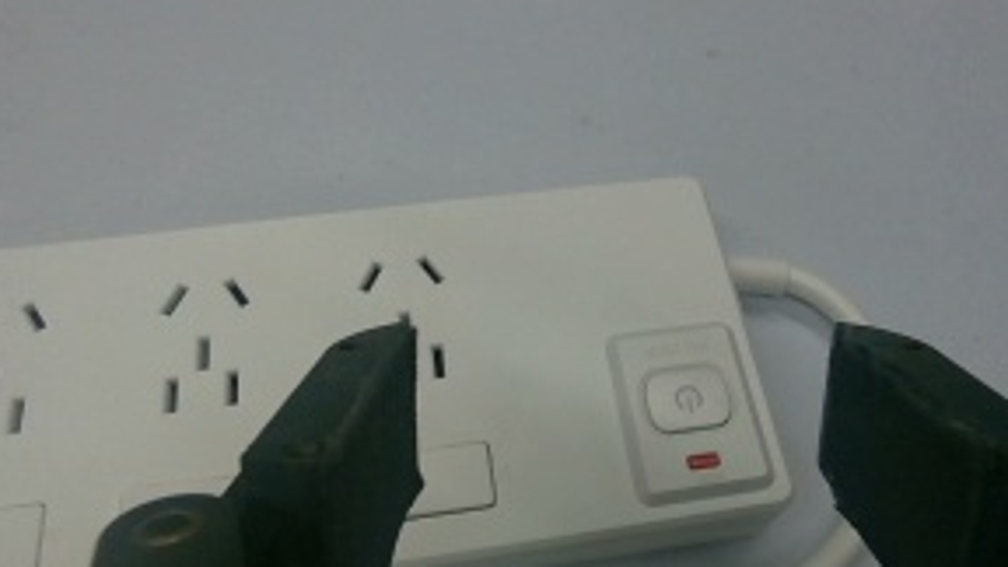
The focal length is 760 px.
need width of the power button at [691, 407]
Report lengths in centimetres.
That'd be about 1.7 cm.
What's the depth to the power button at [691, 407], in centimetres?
The camera is 16.3 cm from the power button at [691, 407].
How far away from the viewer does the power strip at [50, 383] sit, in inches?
Maybe 6.4 in.
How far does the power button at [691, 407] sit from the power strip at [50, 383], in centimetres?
approx 13.7 cm
